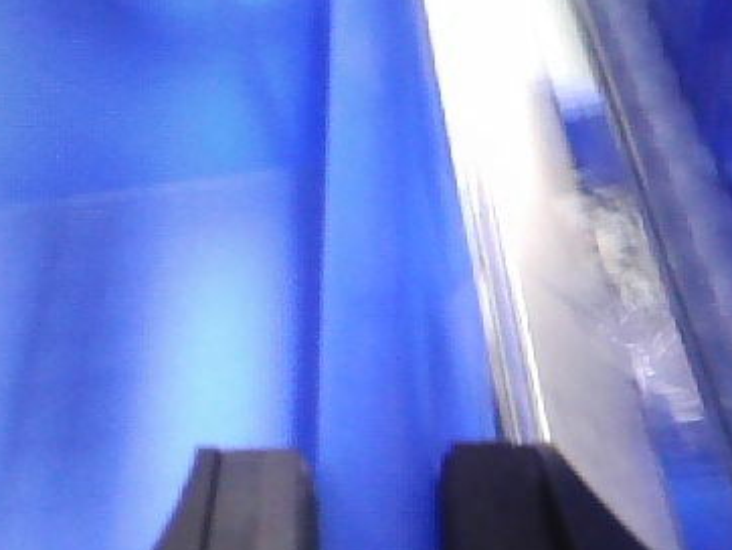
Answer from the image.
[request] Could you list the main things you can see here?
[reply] Gripper fingers, blue plastic-looking surfaces, a shiny pale strip, crinkled clear material
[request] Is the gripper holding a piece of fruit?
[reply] No, no fruit is visible.
[request] Depth to the spot at pixel (x=383, y=486), please.
[reply] 11.7 centimetres
[request] i need the depth for the spot at pixel (x=231, y=191)
[reply] 39.2 centimetres
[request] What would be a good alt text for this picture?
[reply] Two dark gripper fingers hover over glossy blue surfaces beside a bright, shiny strip.
